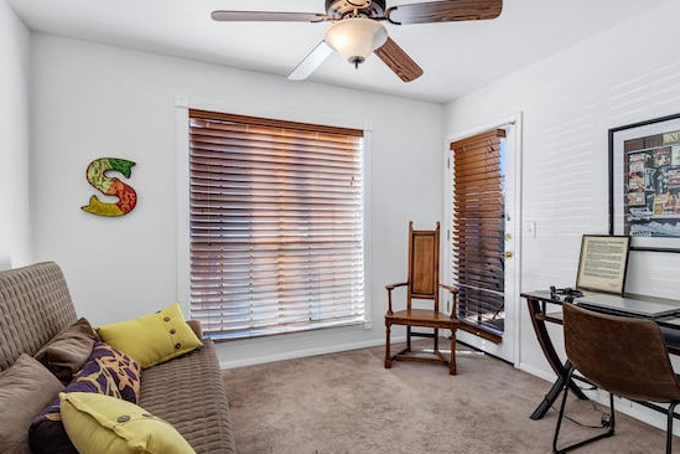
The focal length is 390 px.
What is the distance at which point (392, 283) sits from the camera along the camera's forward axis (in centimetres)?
393

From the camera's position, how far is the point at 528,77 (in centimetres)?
315

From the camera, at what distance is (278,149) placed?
3.45 meters

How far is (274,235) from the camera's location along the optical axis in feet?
11.3

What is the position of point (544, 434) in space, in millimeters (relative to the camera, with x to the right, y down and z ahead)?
(1175, 1191, 2198)

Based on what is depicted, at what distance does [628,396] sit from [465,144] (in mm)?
2593

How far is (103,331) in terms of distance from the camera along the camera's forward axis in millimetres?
2142

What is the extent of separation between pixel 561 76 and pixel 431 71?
3.24 feet

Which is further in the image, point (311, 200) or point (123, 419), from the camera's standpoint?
point (311, 200)

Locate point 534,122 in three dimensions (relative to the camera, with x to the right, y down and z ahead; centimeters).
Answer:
(157, -84, 309)

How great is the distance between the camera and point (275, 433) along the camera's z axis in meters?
2.27

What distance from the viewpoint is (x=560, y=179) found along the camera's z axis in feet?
9.46

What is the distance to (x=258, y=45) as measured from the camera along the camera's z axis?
284cm

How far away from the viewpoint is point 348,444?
215 centimetres

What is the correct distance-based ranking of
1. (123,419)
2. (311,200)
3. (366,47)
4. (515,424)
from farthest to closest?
(311,200) > (515,424) > (366,47) > (123,419)

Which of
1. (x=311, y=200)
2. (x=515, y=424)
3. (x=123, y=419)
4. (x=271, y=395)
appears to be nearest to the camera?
(x=123, y=419)

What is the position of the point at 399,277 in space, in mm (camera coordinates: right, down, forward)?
(606, 509, 3938)

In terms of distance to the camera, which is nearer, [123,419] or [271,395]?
[123,419]

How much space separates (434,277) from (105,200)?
2705mm

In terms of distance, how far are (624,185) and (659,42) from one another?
85 cm

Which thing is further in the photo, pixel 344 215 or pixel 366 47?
pixel 344 215

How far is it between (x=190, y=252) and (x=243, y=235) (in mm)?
436

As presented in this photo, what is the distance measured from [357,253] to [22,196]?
8.37 feet
